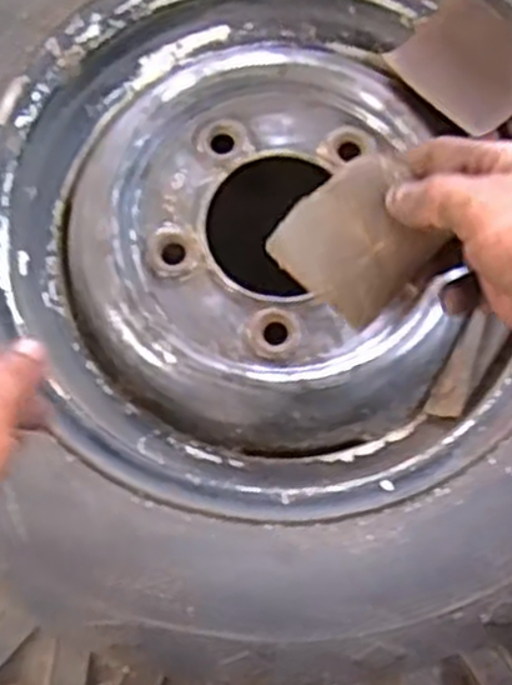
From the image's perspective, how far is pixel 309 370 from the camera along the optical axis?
634 mm

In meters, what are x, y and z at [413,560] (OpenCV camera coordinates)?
(0.101, 0.139, 0.561)

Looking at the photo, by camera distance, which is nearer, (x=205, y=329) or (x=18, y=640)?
(x=18, y=640)

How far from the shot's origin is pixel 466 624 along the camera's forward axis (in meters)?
0.540

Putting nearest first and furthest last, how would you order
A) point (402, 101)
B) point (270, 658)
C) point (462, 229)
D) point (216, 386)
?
point (462, 229) → point (270, 658) → point (216, 386) → point (402, 101)

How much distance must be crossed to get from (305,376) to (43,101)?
0.288 m

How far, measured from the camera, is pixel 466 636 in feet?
1.771

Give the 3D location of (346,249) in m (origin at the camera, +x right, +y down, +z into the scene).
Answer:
(0.043, -0.043, 0.429)

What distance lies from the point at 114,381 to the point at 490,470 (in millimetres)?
277

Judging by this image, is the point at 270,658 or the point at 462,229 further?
the point at 270,658

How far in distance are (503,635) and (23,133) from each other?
492 mm

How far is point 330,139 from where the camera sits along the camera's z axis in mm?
704

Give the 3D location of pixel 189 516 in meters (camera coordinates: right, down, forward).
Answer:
(-0.043, 0.114, 0.580)

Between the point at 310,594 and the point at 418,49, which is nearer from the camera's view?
the point at 310,594

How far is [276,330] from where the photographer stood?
65.7 cm

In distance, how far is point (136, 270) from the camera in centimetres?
66.8

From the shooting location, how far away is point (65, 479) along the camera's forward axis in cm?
58.5

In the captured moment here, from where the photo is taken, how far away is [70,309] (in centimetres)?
69.0

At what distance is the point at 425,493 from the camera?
0.593 meters

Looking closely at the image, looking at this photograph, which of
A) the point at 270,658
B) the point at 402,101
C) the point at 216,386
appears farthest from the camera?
the point at 402,101

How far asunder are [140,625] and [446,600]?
190mm

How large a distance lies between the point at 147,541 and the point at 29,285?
0.233m

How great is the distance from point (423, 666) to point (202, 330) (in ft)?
0.920
